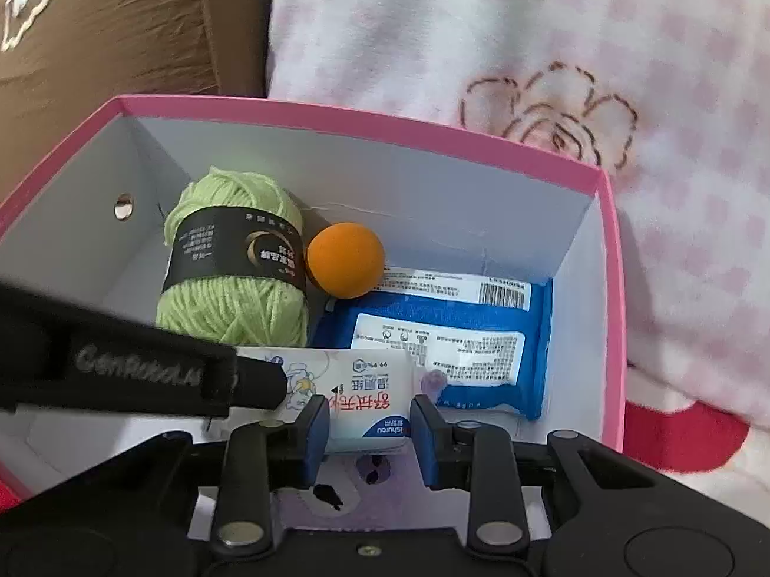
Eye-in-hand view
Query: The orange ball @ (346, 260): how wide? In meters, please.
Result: Around 0.036 m across.
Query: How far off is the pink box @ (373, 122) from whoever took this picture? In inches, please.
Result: It's roughly 6.7 in from the lens.
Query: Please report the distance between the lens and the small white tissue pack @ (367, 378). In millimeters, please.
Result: Looks like 131 mm.
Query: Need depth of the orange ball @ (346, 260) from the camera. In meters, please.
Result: 0.196 m from the camera.
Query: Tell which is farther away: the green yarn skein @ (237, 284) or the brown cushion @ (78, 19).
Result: The brown cushion is further away.
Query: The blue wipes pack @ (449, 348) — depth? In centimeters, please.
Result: That's 19.5 cm.
